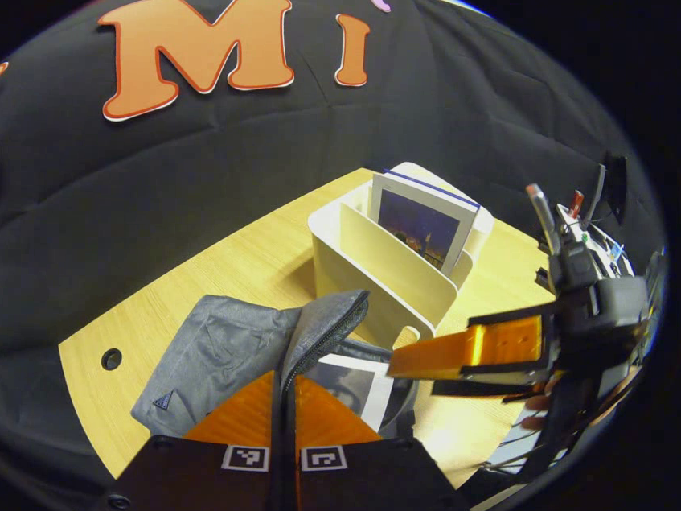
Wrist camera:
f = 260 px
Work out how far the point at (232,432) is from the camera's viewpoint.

Around 6.7 cm

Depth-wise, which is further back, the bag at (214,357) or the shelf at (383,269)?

The shelf

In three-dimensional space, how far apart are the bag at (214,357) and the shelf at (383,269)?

Around 33.1 cm

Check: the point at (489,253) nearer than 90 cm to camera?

Yes

